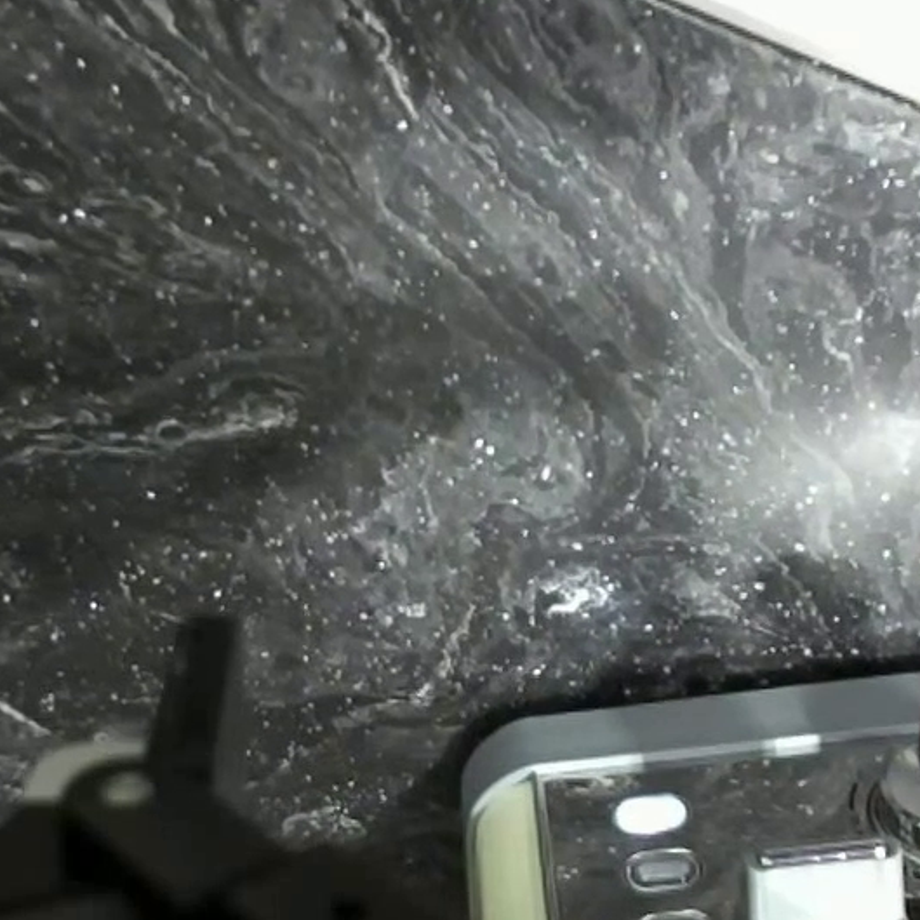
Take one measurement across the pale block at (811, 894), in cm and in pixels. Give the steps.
Physical size: about 3.3 cm
Endpoints: (746, 899), (904, 889)
Size in the image = sqrt((904 - 746)^2 + (899 - 889)^2) = 158 px
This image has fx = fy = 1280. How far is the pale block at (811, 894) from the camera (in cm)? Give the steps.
Distance = focal length * physical size / size in the image = 1280 * 3.3 / 158 = 26.7 cm
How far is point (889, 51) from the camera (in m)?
0.253
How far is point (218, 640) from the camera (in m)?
0.150
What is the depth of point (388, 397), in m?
0.298
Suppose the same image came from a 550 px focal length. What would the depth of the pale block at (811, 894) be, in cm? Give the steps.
Distance = focal length * physical size / size in the image = 550 * 3.3 / 158 = 11.5 cm
